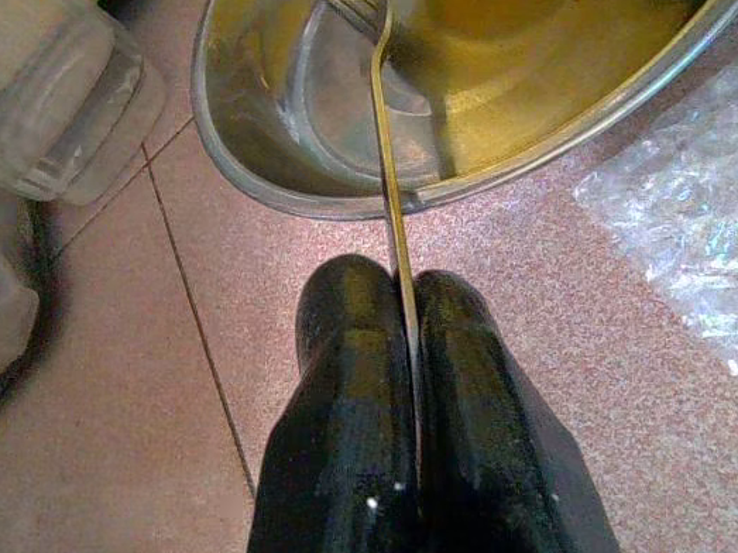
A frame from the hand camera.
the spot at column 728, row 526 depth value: 10 centimeters
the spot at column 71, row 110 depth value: 23 centimeters
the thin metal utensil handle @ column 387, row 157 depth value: 12 centimeters
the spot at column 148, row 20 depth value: 26 centimeters
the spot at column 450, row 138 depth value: 14 centimeters
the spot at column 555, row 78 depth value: 13 centimeters
